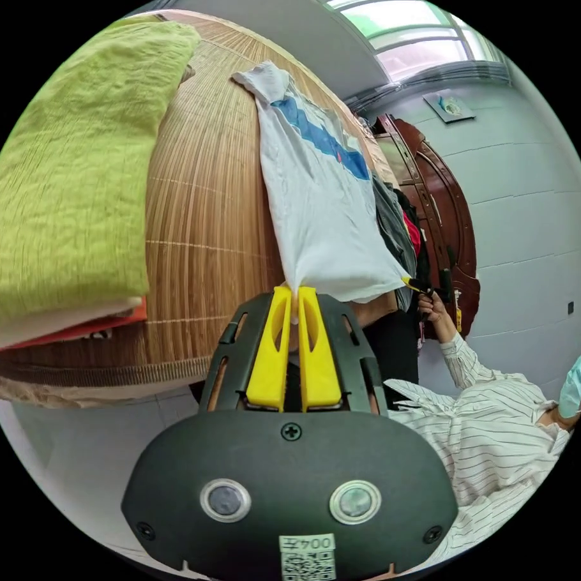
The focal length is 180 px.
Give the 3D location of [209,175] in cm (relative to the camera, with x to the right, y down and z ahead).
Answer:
(-10.2, -14.4, 18.6)

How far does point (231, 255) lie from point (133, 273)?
13.9 centimetres

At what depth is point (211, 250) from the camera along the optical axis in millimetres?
181

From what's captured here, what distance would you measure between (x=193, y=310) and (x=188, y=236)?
76 mm

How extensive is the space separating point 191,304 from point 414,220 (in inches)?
53.79

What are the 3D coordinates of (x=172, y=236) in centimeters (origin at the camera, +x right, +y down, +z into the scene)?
(-11.7, -5.3, 15.1)

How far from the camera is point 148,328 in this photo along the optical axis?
12.5 centimetres

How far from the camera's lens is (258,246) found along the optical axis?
230 mm

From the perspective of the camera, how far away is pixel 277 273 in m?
0.25

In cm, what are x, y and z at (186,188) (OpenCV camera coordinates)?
(-11.8, -11.5, 16.3)

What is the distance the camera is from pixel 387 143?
138.2 centimetres

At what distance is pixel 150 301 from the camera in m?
0.13

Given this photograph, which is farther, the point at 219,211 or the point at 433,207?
the point at 433,207

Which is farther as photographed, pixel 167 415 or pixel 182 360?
pixel 167 415

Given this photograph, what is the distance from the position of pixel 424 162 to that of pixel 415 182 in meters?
0.38

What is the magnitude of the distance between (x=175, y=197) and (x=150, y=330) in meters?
0.14

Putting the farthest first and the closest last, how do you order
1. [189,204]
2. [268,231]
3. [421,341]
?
[421,341] > [268,231] > [189,204]

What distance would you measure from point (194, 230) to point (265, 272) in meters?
0.10

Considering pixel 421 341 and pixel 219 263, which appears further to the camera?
pixel 421 341

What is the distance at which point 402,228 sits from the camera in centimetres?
71.7

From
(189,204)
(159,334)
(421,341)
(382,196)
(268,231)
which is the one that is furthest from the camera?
(421,341)

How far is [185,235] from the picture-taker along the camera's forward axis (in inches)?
6.32

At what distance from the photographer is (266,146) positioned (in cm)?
24.8
